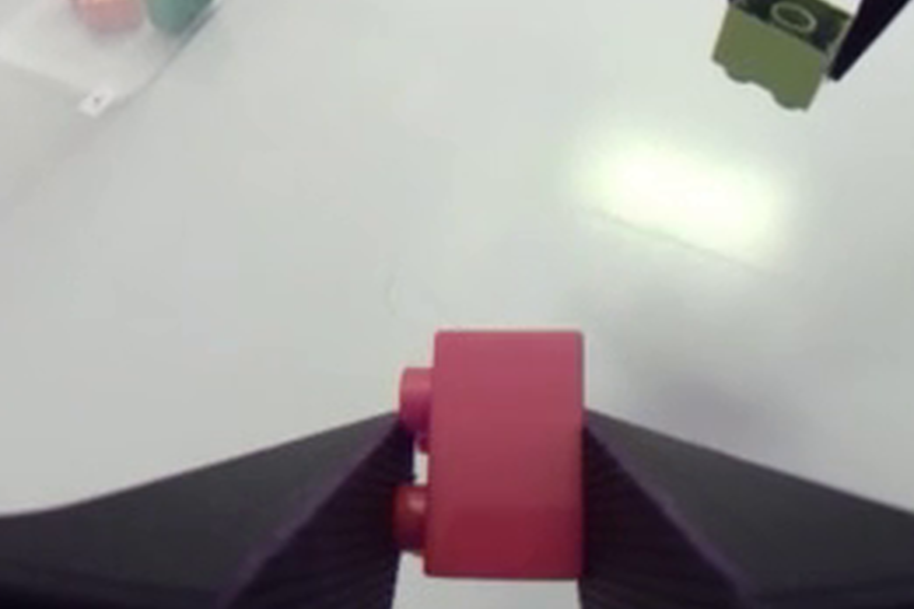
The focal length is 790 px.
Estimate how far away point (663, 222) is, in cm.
29.6
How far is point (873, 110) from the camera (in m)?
0.33
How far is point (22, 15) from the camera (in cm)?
33.5
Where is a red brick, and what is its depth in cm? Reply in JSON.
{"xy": [495, 453], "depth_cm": 9.7}
